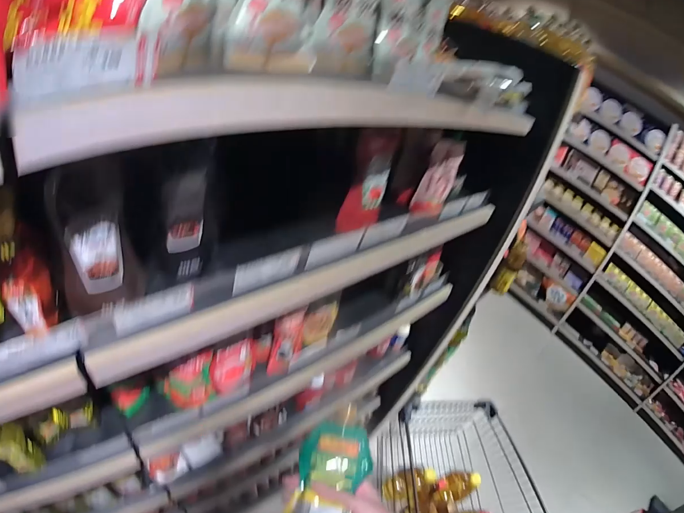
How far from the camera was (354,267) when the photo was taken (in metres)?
0.544

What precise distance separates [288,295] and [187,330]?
0.149m

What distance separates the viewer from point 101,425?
0.450 m

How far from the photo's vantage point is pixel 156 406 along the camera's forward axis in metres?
0.511

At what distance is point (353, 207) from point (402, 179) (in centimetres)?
18.7

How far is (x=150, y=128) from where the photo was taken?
0.215m

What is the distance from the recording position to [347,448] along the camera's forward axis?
403 mm

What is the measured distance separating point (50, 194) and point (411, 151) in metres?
0.593

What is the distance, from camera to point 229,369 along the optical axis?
0.550 meters

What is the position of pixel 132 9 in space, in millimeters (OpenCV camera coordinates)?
(-155, -190, 180)

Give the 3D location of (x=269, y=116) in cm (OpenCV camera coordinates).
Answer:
(-5.7, -11.2, 26.1)

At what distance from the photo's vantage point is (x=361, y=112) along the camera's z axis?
326mm

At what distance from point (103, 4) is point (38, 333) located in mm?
299

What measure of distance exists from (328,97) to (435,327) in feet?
3.201

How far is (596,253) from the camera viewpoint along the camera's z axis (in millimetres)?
2513

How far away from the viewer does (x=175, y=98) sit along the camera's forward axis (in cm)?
21.5

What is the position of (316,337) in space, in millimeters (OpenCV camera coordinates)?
(-53, 167, 715)
